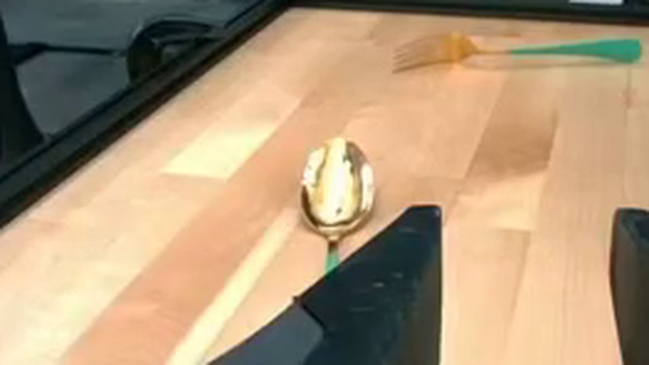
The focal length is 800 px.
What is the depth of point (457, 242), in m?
0.417
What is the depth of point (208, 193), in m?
0.472
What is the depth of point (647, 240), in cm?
9.0
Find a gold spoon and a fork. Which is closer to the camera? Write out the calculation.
Gold spoon: pixel (336, 176), depth ≈ 44.7 cm
Fork: pixel (435, 50), depth ≈ 67.1 cm
Compare the depths: 44.7 < 67.1
Closer: gold spoon
